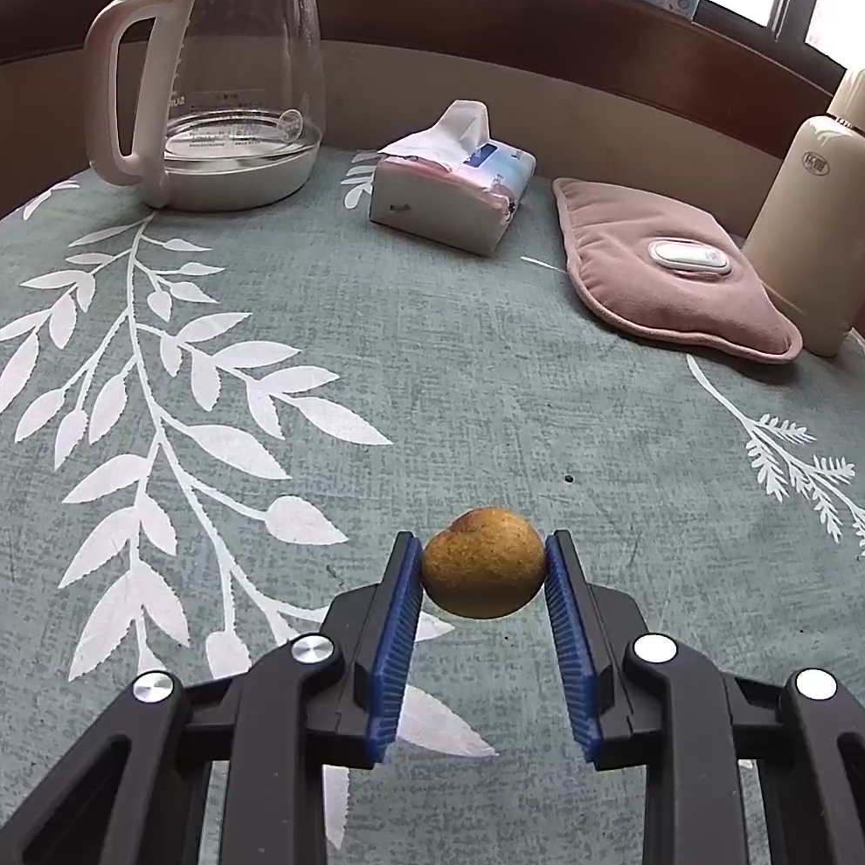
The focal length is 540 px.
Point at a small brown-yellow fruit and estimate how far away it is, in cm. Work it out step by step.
Pixel: (482, 563)
Edge pixels: (435, 604), (534, 529)
Size in pixels = sqrt((534 - 435)^2 + (604 - 529)^2) = 124 px
Actual size: about 2.7 cm
Distance = focal length * actual size / size in pixels = 540 * 2.7 / 124 = 11.8 cm
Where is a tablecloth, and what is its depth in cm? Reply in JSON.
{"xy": [140, 375], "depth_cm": 19.8}
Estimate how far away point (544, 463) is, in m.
0.224
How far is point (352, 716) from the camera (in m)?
0.066
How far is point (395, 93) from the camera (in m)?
0.483
